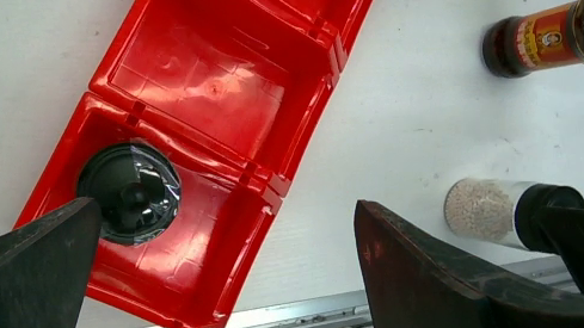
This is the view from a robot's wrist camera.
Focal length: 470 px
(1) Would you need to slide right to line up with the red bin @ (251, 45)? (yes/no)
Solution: yes
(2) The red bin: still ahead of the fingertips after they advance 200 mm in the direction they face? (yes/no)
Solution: yes
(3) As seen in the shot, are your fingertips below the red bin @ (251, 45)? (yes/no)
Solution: yes
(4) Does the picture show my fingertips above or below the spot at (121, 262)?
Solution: above
